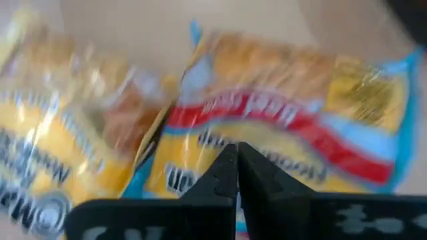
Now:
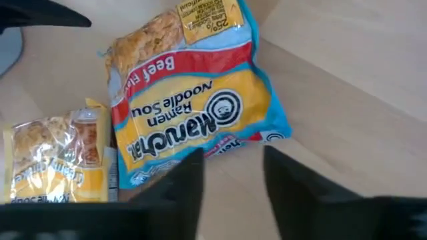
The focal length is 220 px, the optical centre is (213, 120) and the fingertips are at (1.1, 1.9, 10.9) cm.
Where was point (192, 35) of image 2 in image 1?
[338, 105]
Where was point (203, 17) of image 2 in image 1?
[361, 95]
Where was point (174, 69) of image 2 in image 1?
[289, 124]
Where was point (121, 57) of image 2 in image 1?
[228, 53]
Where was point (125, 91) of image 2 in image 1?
[213, 103]
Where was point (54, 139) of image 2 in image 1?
[90, 84]
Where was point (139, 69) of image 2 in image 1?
[248, 92]
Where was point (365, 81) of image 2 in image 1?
out of view
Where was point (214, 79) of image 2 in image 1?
[331, 173]
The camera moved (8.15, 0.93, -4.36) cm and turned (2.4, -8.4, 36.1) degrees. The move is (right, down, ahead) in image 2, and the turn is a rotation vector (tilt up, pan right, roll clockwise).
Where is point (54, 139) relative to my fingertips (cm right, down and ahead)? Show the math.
Same point in image 1: (90, 84)
Lens distortion: small
Without the rotation = (90, 84) rotated by (-2.4, 8.4, -36.1) degrees = (132, 159)
Shift in x = 132 − 54 = 78 px
Pixels from centre = 132 − 213 = -81 px
Depth = (focal length × move right − pixels from centre × move ahead) / shift = (220 × 8.15 − (-81) × (-4.36)) / 78 = (1793 − 353.16) / 78 = 1439.84 / 78 = 18.5 cm
Right of the camera ≈ -13.6 cm
Down from the camera ≈ 1.6 cm
Offset = (right, down, depth) − fingertips = (-13.6, 1.6, 18.5) − (1.1, 1.9, 10.9) = (-14.7, -0.3, 7.6) cm
Would closing now pinch that exact spot? no
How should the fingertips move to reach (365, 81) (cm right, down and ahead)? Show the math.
Same point in image 1: out of view, so can't triangulate
Depth by eye ≈ 12.9 cm
Right of the camera = (x − centre x) × depth / focal length = (365 − 213) × 12.9 / 220 = 8.9 cm
Down from the camera = (y − centre y) × depth / focal length = (81 − 120) × 12.9 / 220 = -2.3 cm
Offset = (right, down, depth) − fingertips = (8.9, -2.3, 12.9) − (1.1, 1.9, 10.9) = (7.8, -4.2, 2.0) cm
Would closing now pinch that exact spot? no
